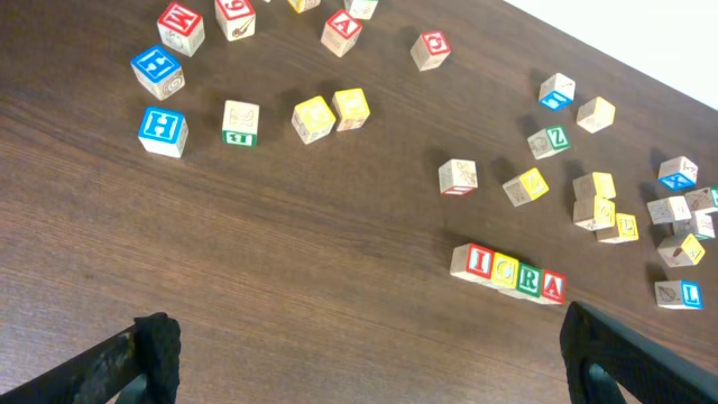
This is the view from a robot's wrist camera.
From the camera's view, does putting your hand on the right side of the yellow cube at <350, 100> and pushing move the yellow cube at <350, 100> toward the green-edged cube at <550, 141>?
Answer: No.
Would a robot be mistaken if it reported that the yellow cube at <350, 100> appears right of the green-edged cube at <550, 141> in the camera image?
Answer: Yes.
